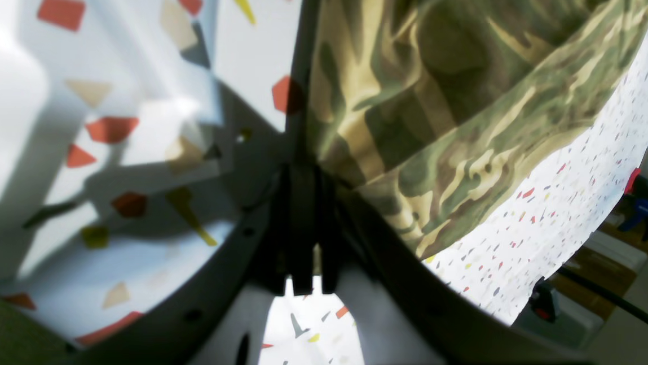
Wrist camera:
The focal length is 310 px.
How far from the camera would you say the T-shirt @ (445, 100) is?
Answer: 0.15 meters
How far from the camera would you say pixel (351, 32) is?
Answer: 0.11 meters
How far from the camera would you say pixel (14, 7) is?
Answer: 0.06 meters
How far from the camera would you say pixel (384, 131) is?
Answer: 0.13 meters
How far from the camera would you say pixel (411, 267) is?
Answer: 0.07 meters
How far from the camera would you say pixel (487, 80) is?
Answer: 0.15 meters
